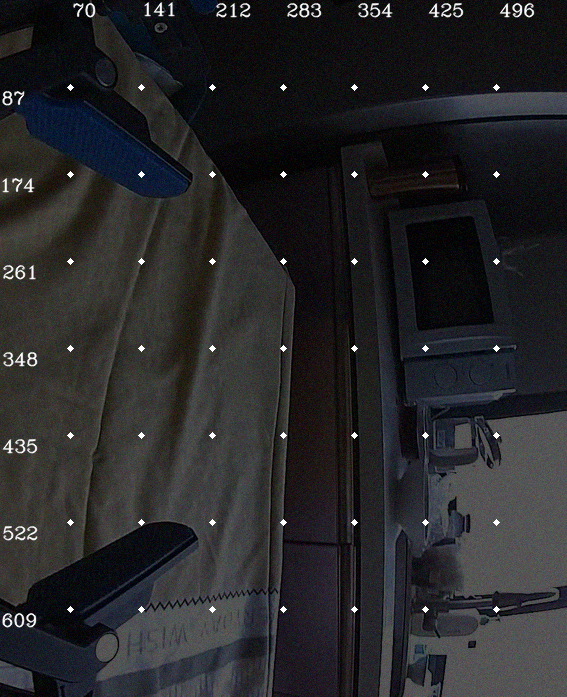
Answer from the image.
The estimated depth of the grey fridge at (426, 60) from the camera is 613 mm.
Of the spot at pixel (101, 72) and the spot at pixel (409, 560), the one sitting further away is the spot at pixel (409, 560).
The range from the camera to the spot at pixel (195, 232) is 323 mm.
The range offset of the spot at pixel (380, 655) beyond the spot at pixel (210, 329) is 183 mm.
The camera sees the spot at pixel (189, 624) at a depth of 249 mm.
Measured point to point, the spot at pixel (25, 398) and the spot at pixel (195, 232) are 203 mm apart.
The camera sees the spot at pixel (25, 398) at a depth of 170 mm.
